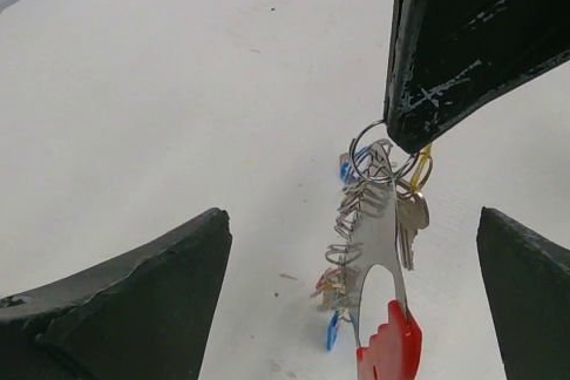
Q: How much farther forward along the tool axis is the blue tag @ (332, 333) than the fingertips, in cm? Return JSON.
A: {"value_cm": 4}
